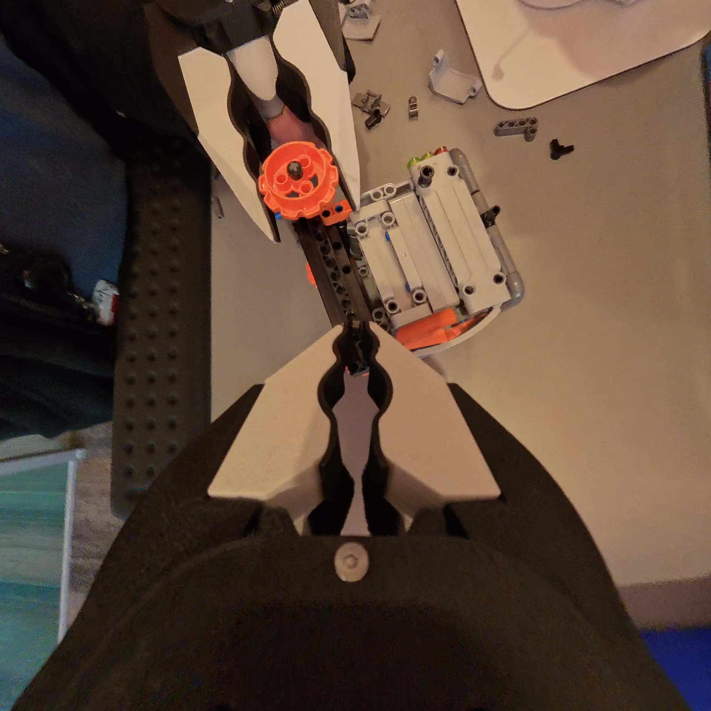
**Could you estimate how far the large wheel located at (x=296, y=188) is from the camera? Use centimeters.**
15 cm

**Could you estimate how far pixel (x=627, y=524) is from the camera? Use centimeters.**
21 cm

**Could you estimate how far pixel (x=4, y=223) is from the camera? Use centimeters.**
21 cm

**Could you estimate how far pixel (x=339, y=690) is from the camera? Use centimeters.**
4 cm

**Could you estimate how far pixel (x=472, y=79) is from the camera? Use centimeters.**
26 cm

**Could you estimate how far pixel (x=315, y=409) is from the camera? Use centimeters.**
8 cm

